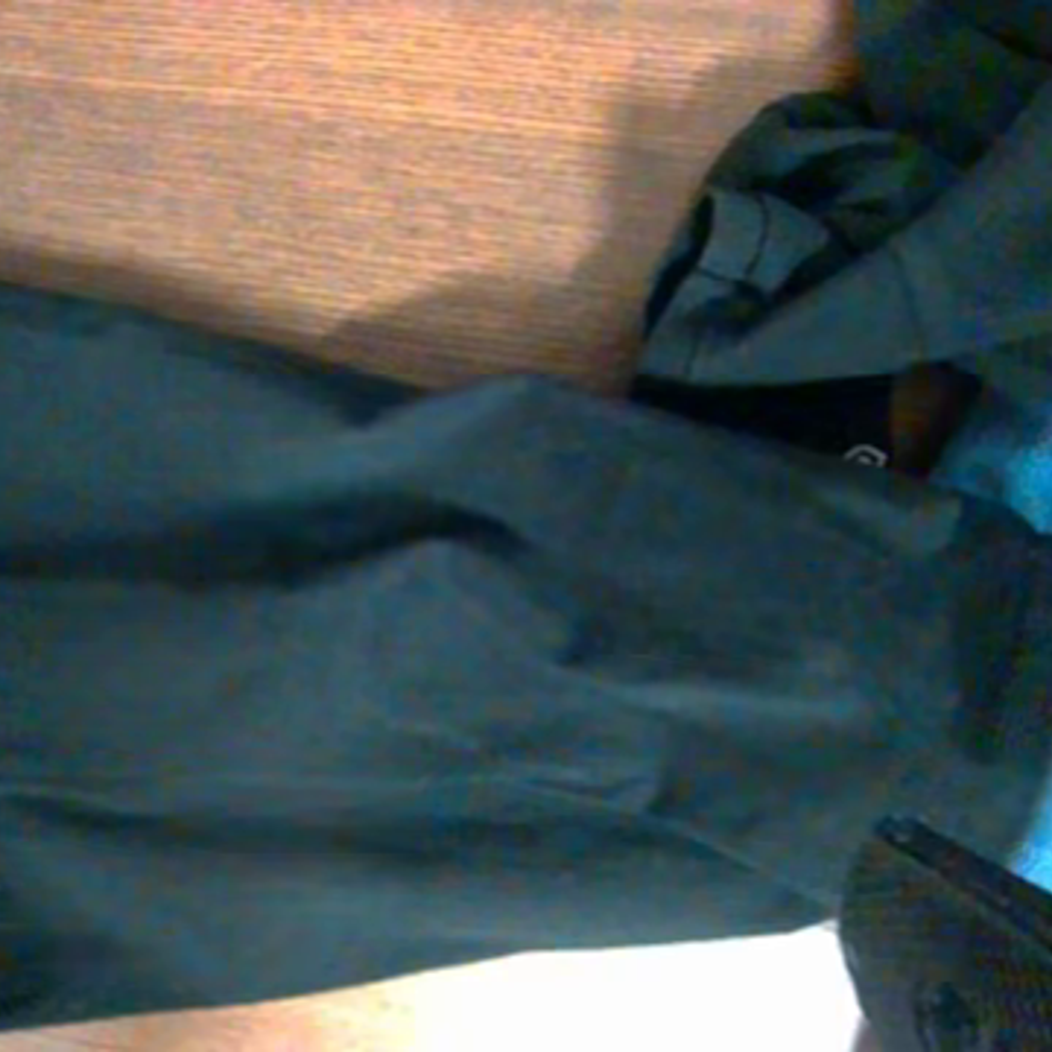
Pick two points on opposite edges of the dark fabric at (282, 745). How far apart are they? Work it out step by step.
True size ≈ 22.4 cm
Edges: (280, 992), (287, 361)
Size in pixels = sqrt((287 - 280)^2 + (992 - 361)^2) = 631 px
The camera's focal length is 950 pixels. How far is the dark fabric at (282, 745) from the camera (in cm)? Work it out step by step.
Distance from the camera = focal length * true size / size in pixels = 950 * 22.4 / 631 = 33.7 cm
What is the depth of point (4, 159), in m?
0.315
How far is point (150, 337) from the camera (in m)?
0.306
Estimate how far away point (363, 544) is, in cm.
30.5
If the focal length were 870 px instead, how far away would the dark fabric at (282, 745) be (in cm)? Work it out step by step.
Distance from the camera = focal length * true size / size in pixels = 870 * 22.4 / 631 = 30.9 cm
